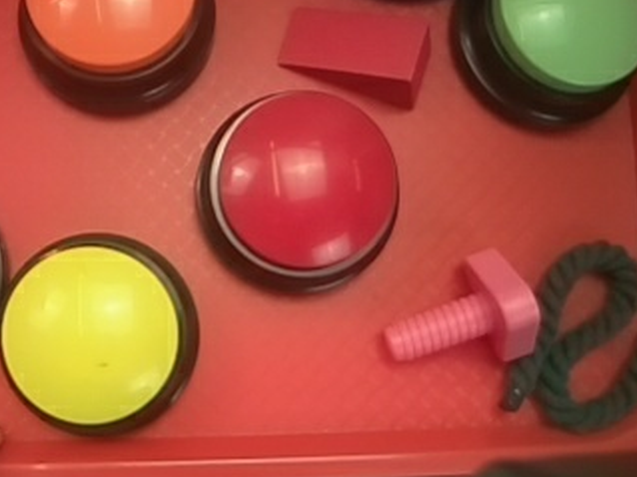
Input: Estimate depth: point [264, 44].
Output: It's 316 mm away.
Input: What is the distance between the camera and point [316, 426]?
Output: About 294 mm from the camera.
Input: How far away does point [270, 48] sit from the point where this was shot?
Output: 316 mm from the camera.
